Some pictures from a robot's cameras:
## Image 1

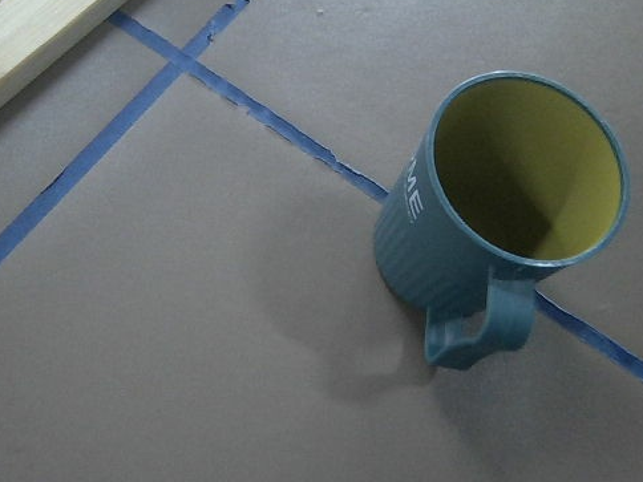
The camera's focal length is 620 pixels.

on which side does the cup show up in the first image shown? right
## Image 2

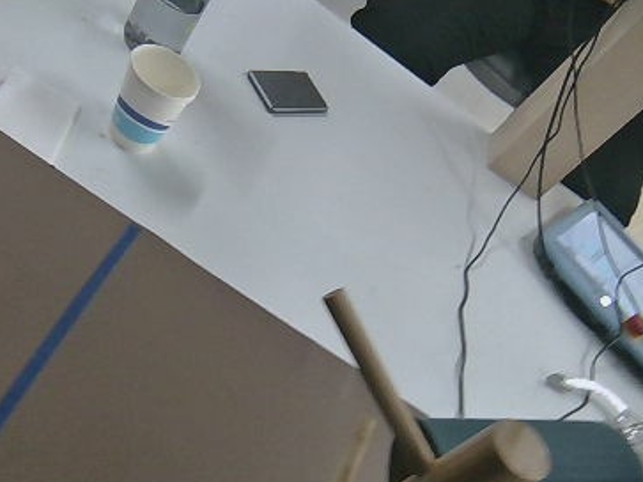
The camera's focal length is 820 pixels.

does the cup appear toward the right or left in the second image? left
